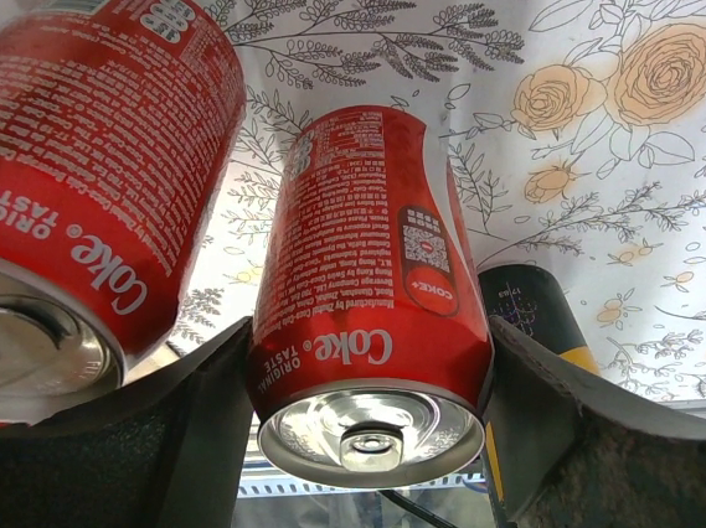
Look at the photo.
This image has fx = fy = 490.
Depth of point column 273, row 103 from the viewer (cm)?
The depth is 17.8 cm.

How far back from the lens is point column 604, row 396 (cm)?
The depth is 8.3 cm.

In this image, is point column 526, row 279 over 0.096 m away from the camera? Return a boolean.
True

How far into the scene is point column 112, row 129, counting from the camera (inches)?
About 4.0 in from the camera.

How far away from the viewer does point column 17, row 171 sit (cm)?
8.6 cm from the camera.

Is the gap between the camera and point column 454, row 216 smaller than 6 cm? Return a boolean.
False

